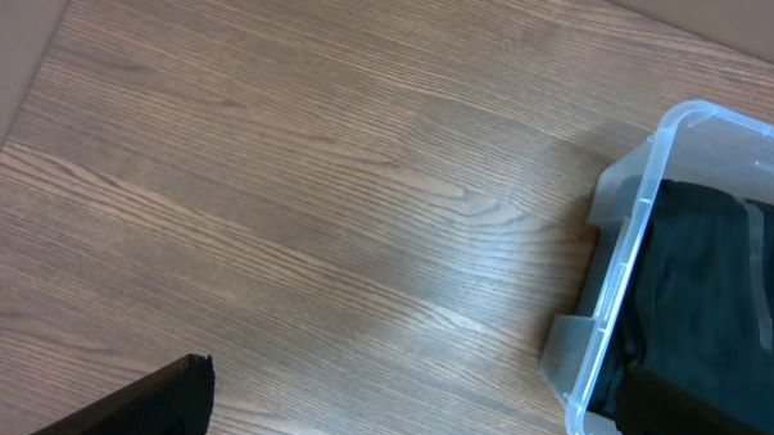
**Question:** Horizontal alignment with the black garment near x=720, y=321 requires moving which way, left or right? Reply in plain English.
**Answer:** My answer: right.

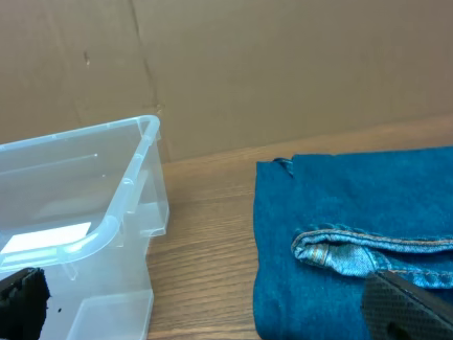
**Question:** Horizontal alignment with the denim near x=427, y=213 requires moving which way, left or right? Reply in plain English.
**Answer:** My answer: right.

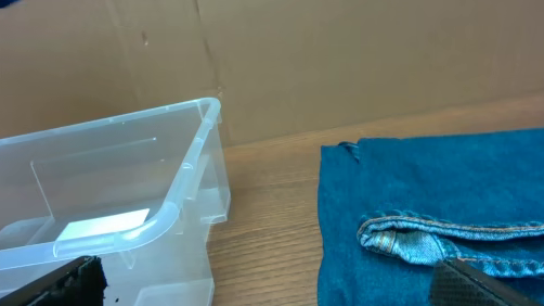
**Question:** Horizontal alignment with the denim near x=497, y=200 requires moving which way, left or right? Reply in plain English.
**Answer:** My answer: right.

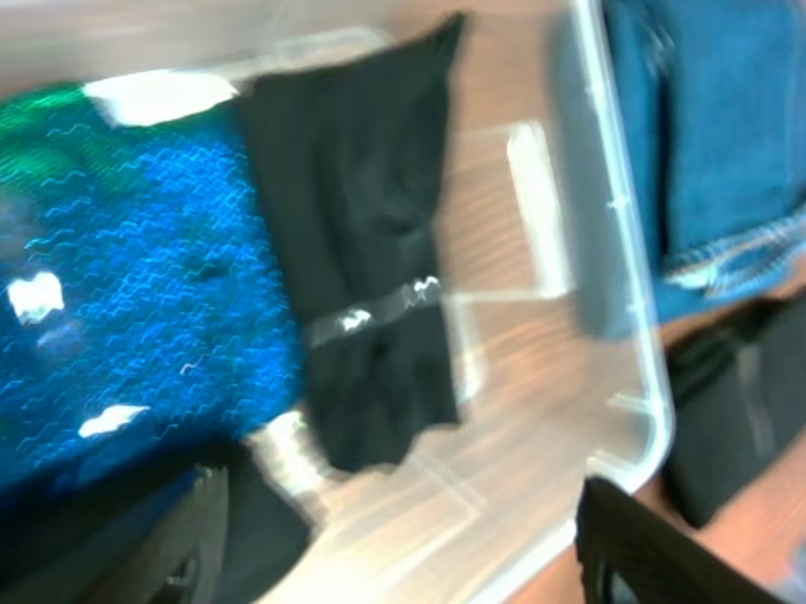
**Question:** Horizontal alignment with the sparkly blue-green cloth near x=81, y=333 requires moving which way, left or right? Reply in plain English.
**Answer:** My answer: left.

